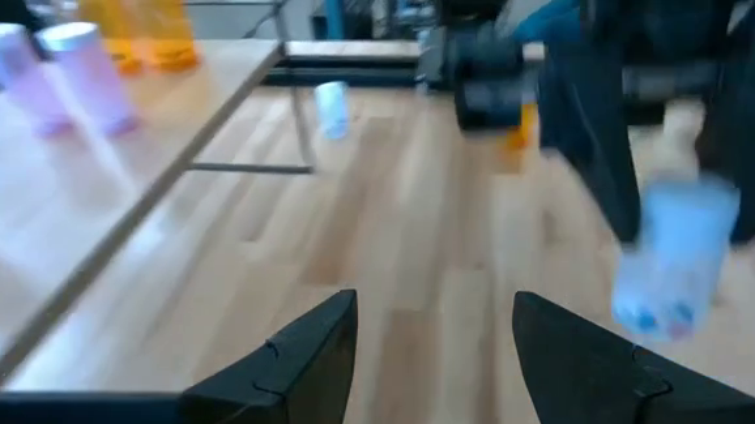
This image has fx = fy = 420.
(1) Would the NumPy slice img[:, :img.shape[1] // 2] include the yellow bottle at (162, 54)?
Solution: yes
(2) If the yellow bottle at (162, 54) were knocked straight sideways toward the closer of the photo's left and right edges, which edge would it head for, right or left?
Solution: left
